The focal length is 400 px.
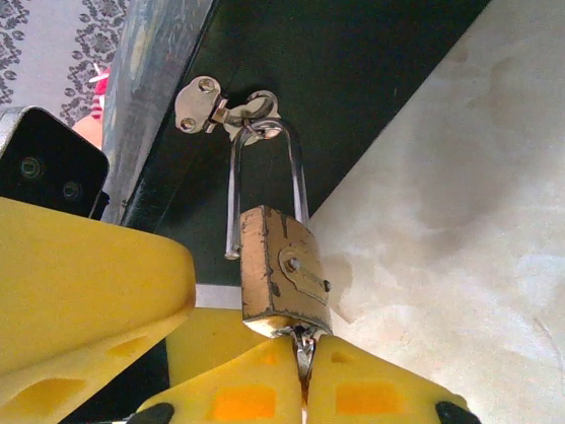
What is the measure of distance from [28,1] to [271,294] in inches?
28.11

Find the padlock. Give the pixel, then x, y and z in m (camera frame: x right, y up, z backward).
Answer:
[282, 276], at (0.000, -0.014, -0.086)

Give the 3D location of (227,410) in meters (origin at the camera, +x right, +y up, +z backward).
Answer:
(-0.009, -0.034, -0.068)

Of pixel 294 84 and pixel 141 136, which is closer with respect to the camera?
pixel 294 84

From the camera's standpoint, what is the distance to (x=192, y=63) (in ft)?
0.398

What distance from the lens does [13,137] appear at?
124mm

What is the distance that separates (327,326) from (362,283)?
0.076 metres

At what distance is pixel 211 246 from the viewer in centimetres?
20.7

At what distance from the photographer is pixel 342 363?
7.7 centimetres

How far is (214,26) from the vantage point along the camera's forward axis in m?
0.113

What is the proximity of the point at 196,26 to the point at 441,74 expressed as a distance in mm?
90

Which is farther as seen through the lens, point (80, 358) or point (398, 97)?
point (398, 97)

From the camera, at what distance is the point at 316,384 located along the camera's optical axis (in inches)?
2.71

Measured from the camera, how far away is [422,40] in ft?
0.445

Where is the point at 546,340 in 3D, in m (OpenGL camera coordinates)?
(0.070, -0.034, -0.103)

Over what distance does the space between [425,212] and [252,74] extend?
77mm

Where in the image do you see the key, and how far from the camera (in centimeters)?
(299,347), 8.5 centimeters

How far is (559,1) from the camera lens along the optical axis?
0.113 metres

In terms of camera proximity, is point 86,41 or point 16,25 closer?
point 16,25
